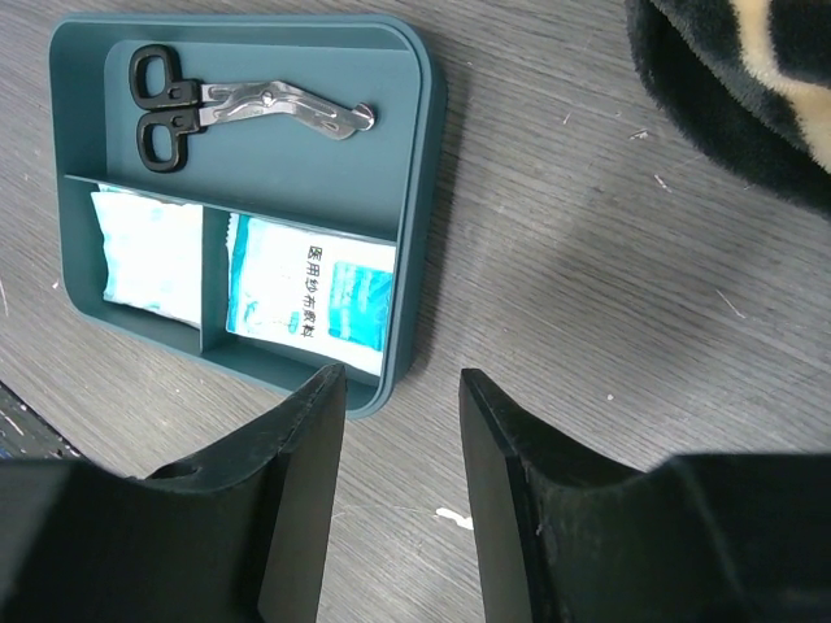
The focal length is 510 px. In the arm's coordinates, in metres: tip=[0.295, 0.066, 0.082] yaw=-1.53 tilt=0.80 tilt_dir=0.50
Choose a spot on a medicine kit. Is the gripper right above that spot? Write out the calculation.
Medicine kit: at (255, 245)
Spot straight below the gripper: (475, 332)
Error right in the image ≈ -0.108 m
Error up in the image ≈ 0.035 m
Image right, in the arm's axes = (cos(yaw), sin(yaw)) = (cos(-1.53), sin(-1.53)) = (0.041, -0.999)
Image up, in the arm's axes = (-sin(yaw), cos(yaw)) = (0.999, 0.041)
Move = error right * image right + error up * image up = -0.108 * (0.041, -0.999) + 0.035 * (0.999, 0.041) = (0.031, 0.109) m
New position = tip + move = (0.295, 0.066) + (0.031, 0.109) = (0.326, 0.175) m
Length of the move = sqrt(0.031^2 + 0.109^2) = 0.113 m
Lined up (within 0.02 m)? 0.113 >= 0.02, so no
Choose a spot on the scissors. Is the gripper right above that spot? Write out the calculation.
Scissors: at (179, 110)
Spot straight below the gripper: (475, 332)
Error right in the image ≈ -0.153 m
Error up in the image ≈ 0.102 m
Image right, in the arm's axes = (cos(yaw), sin(yaw)) = (cos(-1.53), sin(-1.53)) = (0.041, -0.999)
Image up, in the arm's axes = (-sin(yaw), cos(yaw)) = (0.999, 0.041)
Move = error right * image right + error up * image up = -0.153 * (0.041, -0.999) + 0.102 * (0.999, 0.041) = (0.096, 0.157) m
New position = tip + move = (0.295, 0.066) + (0.096, 0.157) = (0.391, 0.223) m
Length of the move = sqrt(0.096^2 + 0.157^2) = 0.184 m
Lined up (within 0.02 m)? 0.184 >= 0.02, so no
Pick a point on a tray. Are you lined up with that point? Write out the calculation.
Tray: at (365, 184)
Spot straight below the gripper: (475, 332)
Error right in the image ≈ -0.051 m
Error up in the image ≈ 0.062 m
Image right, in the arm's axes = (cos(yaw), sin(yaw)) = (cos(-1.53), sin(-1.53)) = (0.041, -0.999)
Image up, in the arm's axes = (-sin(yaw), cos(yaw)) = (0.999, 0.041)
Move = error right * image right + error up * image up = -0.051 * (0.041, -0.999) + 0.062 * (0.999, 0.041) = (0.060, 0.053) m
New position = tip + move = (0.295, 0.066) + (0.060, 0.053) = (0.355, 0.119) m
Length of the move = sqrt(0.060^2 + 0.053^2) = 0.080 m
Lined up (within 0.02 m)? 0.080 >= 0.02, so no
